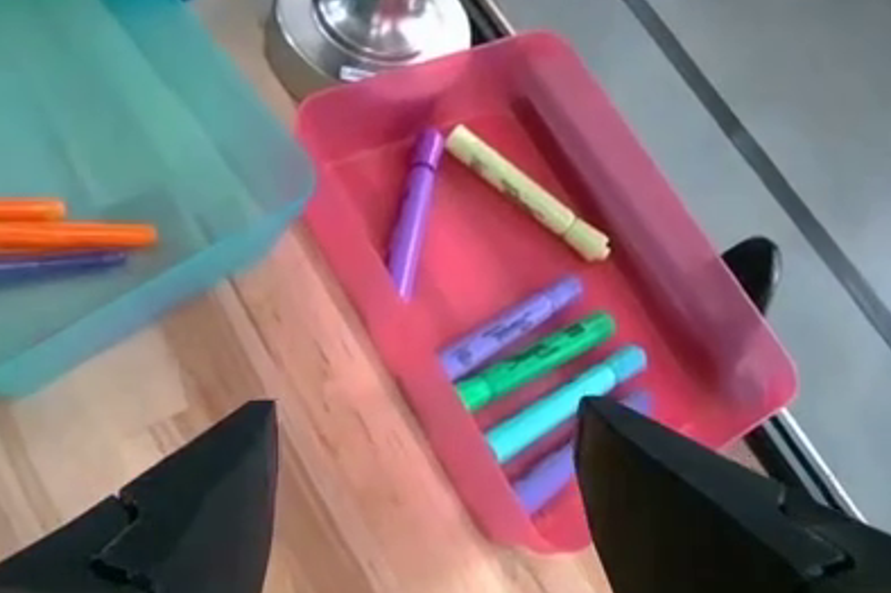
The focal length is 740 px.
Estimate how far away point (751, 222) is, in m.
1.654
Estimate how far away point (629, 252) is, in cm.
45.2
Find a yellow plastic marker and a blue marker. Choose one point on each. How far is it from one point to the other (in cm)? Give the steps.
Yellow plastic marker: pixel (466, 145), depth ~ 44.7 cm
Blue marker: pixel (530, 424), depth ~ 38.7 cm
Difference across the image ~ 16.1 cm
Depth difference = 44.7 - 38.7 = 6.0 cm
Straight-line distance = sqrt(difference across the image**2 + depth difference**2) = sqrt(16.1**2 + 6.0**2) = 17.2 cm
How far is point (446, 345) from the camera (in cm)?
40.4
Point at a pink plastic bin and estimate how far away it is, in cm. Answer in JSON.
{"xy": [516, 89], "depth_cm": 46.8}
